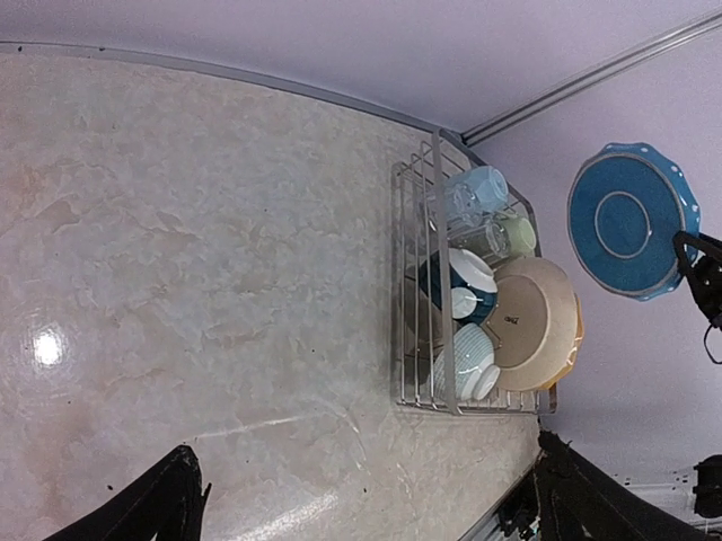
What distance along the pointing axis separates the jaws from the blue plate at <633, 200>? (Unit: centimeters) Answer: About 32 cm.
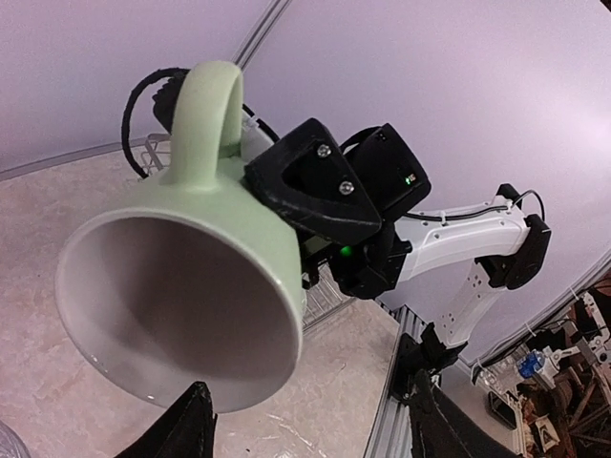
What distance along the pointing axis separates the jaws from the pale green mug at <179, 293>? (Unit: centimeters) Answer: About 3 cm.
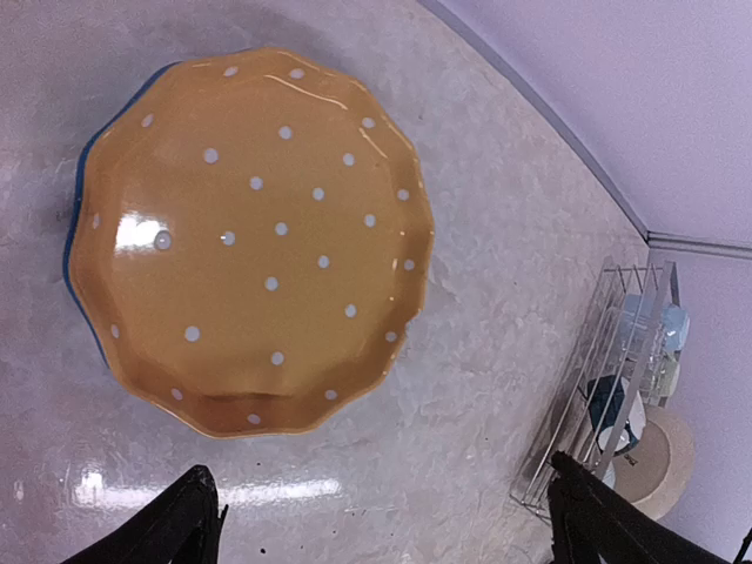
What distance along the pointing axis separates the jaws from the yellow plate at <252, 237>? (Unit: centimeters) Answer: About 12 cm.
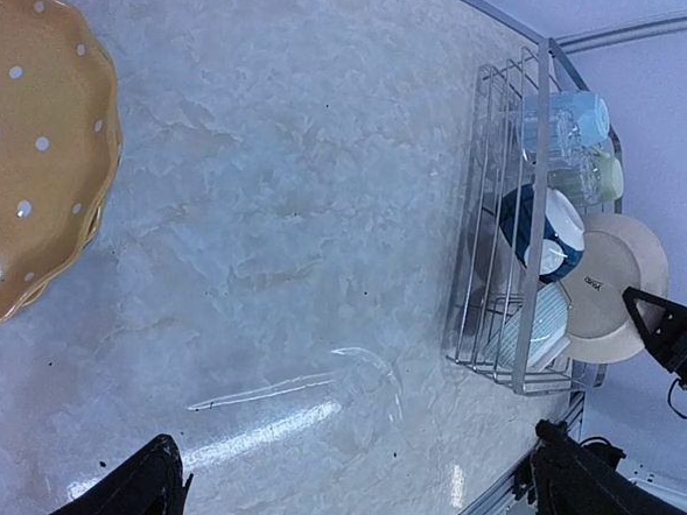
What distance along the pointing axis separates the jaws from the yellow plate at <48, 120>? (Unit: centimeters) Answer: About 12 cm.
